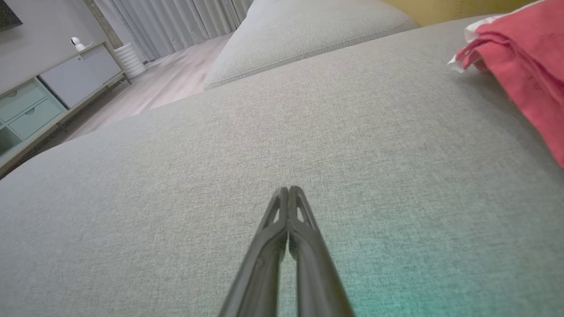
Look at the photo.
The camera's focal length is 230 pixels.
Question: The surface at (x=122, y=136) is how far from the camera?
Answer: 13.0 in

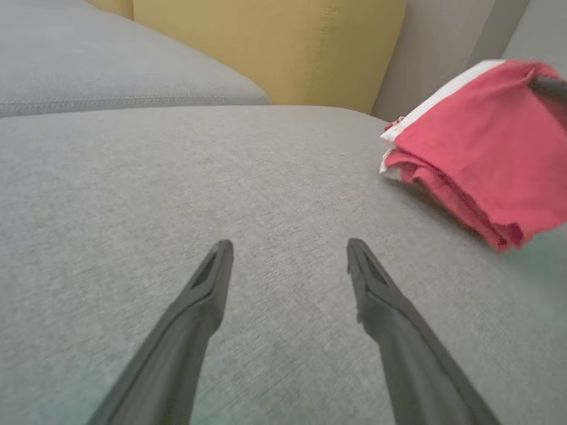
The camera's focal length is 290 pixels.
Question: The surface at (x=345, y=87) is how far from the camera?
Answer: 28.5 in

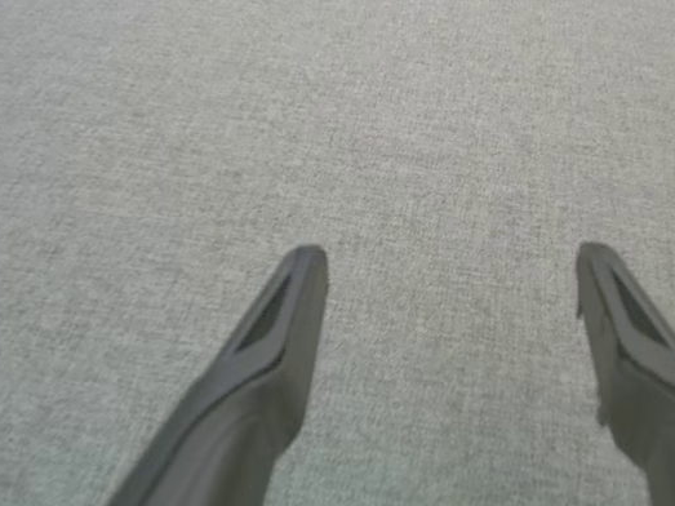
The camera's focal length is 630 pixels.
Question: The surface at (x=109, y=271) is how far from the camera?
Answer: 6.9 in

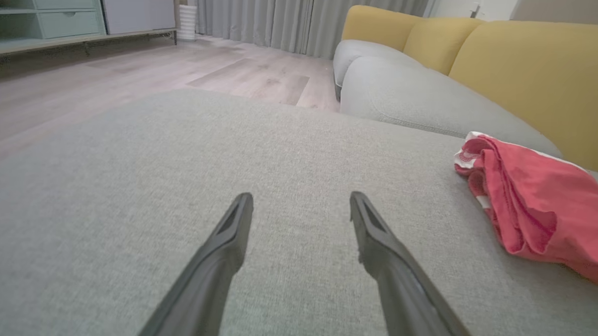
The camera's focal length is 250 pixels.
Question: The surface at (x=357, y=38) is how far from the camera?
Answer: 104.1 in

